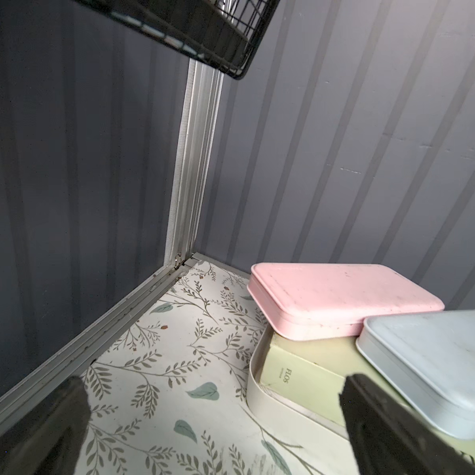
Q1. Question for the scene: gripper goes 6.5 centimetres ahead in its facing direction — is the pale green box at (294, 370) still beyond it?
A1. Yes

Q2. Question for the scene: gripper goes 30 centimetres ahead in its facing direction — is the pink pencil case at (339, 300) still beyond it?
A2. No

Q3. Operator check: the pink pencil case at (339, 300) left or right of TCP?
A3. right

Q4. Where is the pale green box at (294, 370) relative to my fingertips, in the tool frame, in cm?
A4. right by 6.5, then down by 9.9, then forward by 8.5

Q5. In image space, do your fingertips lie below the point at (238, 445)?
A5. No

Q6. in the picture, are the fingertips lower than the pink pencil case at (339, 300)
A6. Yes

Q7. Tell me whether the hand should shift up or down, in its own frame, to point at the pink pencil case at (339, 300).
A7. down

